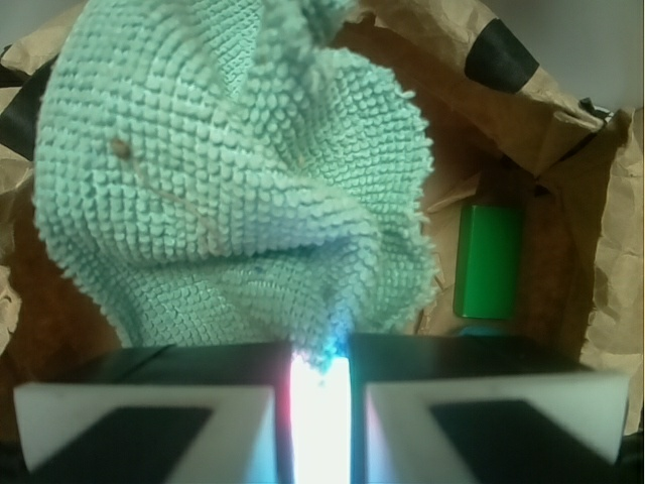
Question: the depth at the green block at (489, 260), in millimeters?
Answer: It's about 181 millimeters away.

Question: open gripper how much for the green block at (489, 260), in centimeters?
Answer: That'd be about 3 centimeters.

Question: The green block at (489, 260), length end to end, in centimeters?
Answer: 6 centimeters end to end.

